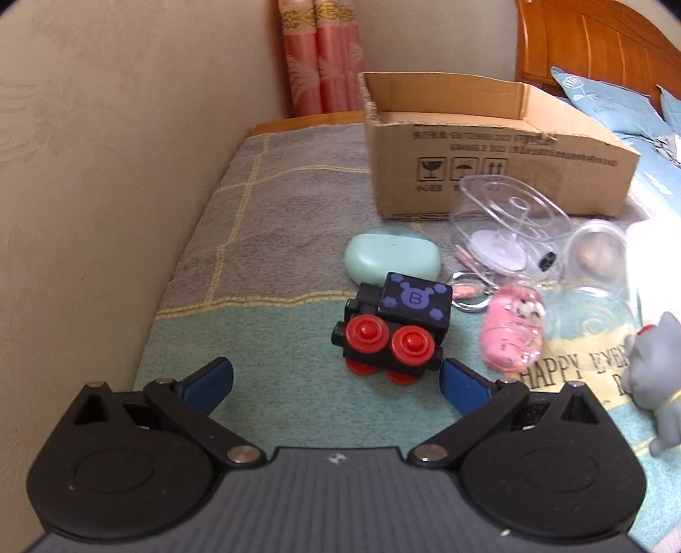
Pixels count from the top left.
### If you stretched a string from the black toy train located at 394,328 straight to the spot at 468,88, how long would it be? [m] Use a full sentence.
Measured point to point, the black toy train located at 394,328 and the spot at 468,88 are 0.395 m apart.

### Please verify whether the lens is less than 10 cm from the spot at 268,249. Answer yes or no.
No

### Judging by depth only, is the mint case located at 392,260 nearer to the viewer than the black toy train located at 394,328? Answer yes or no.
No

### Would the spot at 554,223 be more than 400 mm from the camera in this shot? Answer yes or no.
No

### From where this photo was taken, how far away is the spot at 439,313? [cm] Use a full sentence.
Relative to the camera, the spot at 439,313 sits at a depth of 14.7 cm.

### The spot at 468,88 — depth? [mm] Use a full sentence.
The camera sees the spot at 468,88 at a depth of 354 mm.

